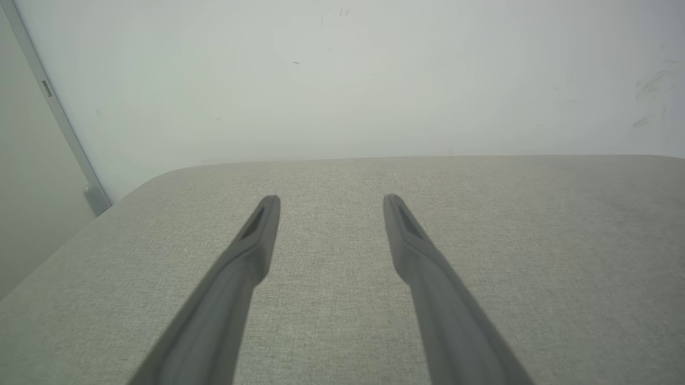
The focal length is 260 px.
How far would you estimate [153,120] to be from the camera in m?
0.659

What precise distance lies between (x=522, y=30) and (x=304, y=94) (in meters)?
0.495

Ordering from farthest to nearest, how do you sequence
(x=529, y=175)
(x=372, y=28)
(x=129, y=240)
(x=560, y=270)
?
(x=372, y=28) > (x=529, y=175) > (x=129, y=240) > (x=560, y=270)

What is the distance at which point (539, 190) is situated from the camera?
1.188 feet

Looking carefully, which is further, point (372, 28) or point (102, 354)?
point (372, 28)

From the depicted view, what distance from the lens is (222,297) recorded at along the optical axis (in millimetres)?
65

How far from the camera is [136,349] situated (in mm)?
199

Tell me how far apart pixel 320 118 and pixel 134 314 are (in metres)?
0.520

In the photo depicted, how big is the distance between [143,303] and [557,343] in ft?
1.161

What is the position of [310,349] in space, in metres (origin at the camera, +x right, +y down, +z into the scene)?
(-0.024, 0.127, 0.196)

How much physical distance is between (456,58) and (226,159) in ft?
2.040

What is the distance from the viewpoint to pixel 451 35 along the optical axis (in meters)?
0.548

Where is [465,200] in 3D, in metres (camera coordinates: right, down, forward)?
(0.165, 0.023, 0.346)

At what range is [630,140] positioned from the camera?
25.36 inches

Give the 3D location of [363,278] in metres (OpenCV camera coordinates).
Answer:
(0.020, 0.090, 0.246)

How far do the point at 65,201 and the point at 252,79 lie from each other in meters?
0.612

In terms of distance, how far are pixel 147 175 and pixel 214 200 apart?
519mm

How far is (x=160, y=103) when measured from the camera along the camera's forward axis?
63.6cm

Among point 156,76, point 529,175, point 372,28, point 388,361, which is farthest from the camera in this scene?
point 156,76

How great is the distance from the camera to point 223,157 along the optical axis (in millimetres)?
704

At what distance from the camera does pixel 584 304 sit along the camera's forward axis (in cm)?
21.5

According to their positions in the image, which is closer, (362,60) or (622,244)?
(622,244)

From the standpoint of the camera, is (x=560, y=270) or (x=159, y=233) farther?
(x=159, y=233)
